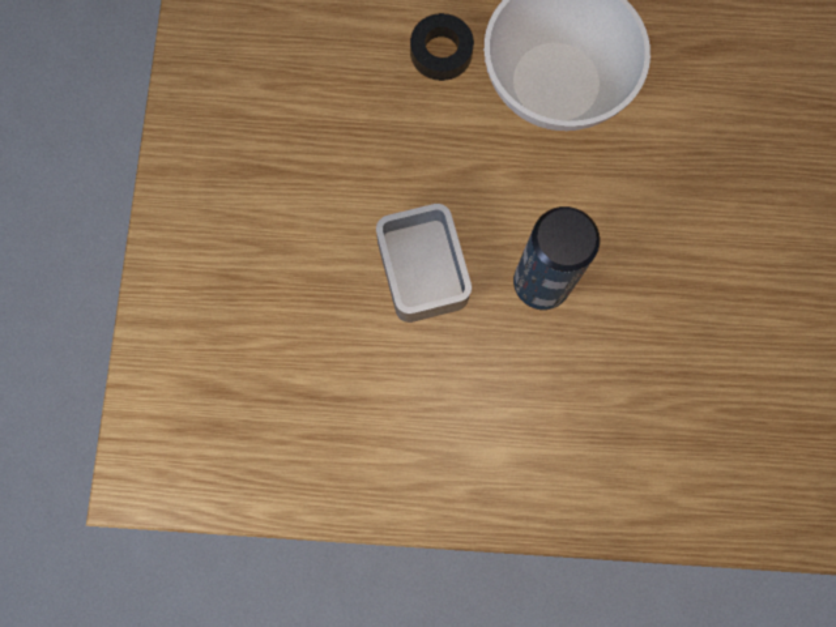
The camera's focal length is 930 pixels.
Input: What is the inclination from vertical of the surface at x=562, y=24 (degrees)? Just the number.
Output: 32
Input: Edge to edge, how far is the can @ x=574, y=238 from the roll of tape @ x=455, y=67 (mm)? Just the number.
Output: 191
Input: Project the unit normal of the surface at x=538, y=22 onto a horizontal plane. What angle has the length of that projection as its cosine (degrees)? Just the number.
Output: 30
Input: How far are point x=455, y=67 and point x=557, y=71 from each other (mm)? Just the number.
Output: 100
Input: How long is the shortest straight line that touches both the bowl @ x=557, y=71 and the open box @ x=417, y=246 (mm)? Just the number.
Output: 105
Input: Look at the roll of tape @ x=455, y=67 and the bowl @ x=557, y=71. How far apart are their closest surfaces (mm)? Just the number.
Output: 24
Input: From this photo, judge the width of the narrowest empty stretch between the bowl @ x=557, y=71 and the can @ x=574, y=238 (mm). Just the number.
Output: 99
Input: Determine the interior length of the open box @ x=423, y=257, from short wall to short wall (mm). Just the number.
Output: 80
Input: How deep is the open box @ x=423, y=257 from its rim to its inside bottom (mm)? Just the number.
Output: 30
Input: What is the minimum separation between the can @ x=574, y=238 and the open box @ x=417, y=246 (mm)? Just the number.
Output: 41
